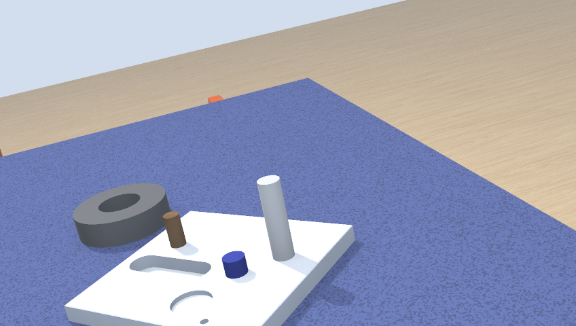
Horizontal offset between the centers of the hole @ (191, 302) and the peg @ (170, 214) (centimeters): 8
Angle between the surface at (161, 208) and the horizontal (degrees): 90
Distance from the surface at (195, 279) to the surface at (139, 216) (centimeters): 11
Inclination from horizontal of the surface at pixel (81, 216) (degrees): 0
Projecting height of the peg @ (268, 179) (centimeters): 5
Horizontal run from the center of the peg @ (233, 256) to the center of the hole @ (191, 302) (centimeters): 4
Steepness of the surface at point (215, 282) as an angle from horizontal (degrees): 0
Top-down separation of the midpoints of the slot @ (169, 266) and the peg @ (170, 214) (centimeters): 3
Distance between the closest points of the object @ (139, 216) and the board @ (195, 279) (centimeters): 2
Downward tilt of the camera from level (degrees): 21
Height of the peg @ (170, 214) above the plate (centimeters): 2
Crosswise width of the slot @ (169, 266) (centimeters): 2
